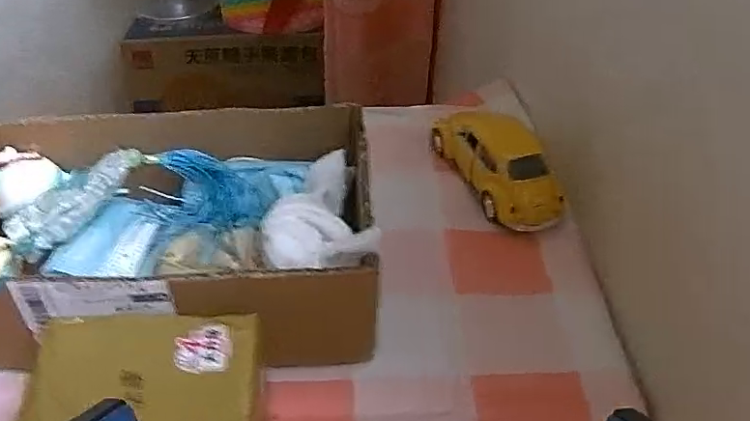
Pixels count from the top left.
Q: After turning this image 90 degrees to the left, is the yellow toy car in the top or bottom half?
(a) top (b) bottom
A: a
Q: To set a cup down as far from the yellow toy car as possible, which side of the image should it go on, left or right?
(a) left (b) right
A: a
